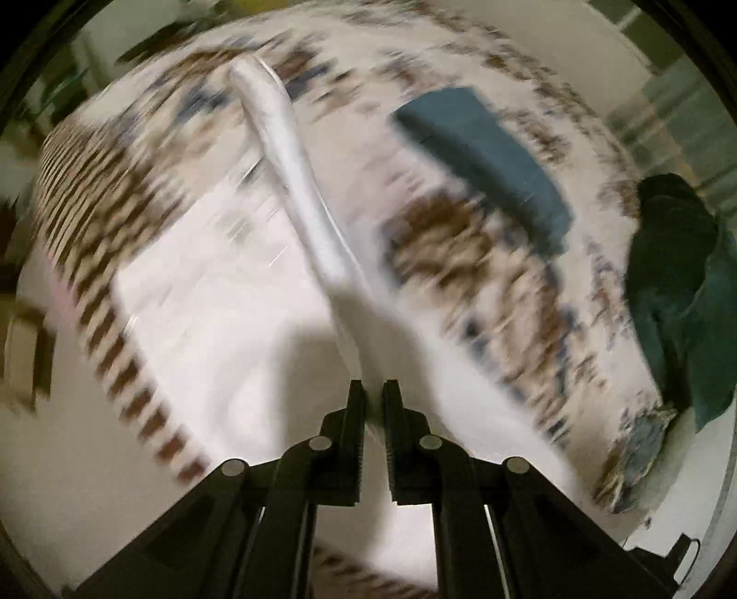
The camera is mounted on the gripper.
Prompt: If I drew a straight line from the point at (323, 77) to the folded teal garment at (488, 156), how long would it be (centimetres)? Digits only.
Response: 28.0

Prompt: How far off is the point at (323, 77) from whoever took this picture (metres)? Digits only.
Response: 0.324

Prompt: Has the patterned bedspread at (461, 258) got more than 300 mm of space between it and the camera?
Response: yes

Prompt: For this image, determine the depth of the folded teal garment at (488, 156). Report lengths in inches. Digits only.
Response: 12.9

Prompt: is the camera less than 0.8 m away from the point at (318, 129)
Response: yes

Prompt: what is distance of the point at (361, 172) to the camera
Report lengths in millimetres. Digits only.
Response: 350

